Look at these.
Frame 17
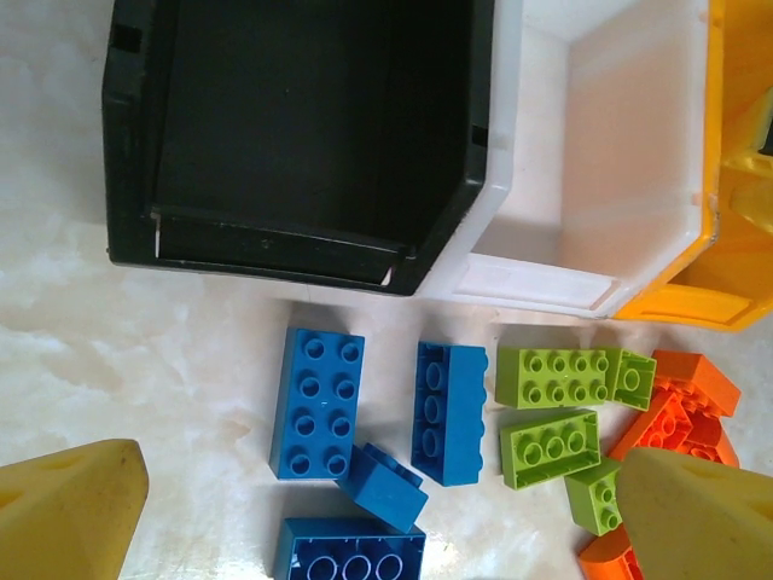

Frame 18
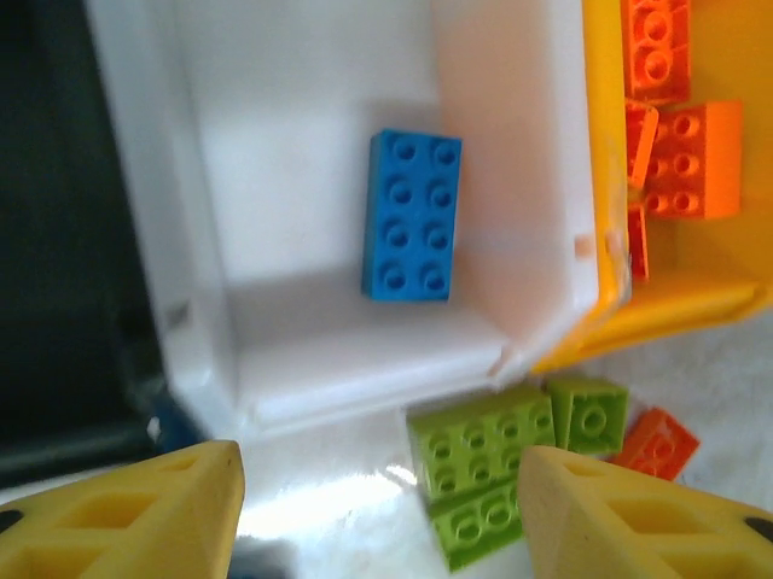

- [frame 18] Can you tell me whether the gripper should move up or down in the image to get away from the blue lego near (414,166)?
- Down.
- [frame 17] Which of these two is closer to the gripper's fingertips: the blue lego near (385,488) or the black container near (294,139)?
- The blue lego.
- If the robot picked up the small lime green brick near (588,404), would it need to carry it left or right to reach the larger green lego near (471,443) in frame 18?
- Left.
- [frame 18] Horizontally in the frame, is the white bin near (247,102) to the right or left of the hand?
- Left.
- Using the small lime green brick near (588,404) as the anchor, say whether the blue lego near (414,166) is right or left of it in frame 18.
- Left.
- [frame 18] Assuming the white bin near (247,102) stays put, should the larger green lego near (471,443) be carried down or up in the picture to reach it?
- Up.
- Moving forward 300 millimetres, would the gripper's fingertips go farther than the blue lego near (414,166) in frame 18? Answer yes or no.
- Yes.
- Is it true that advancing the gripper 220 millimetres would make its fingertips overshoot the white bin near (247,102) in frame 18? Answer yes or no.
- Yes.
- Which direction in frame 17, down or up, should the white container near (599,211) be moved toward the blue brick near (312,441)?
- Down.
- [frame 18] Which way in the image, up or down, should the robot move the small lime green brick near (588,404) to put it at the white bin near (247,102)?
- Up.
